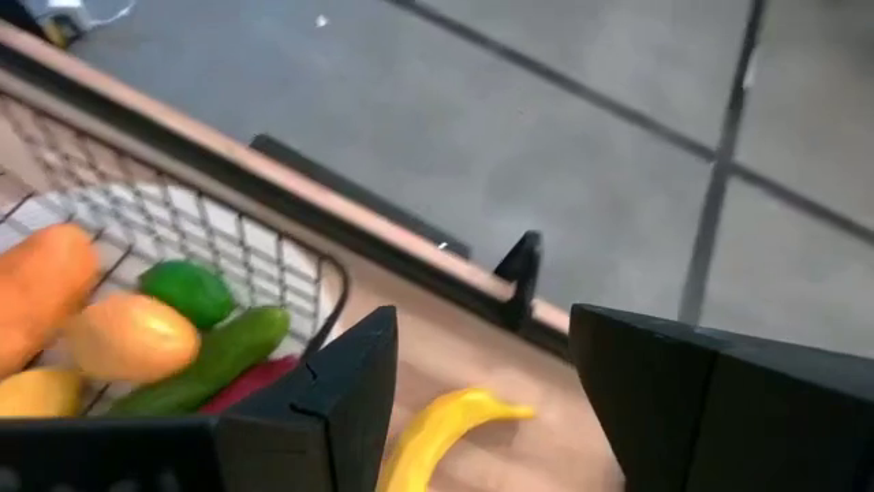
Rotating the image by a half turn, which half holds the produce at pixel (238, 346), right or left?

right

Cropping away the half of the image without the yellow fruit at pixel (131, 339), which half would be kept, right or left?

left

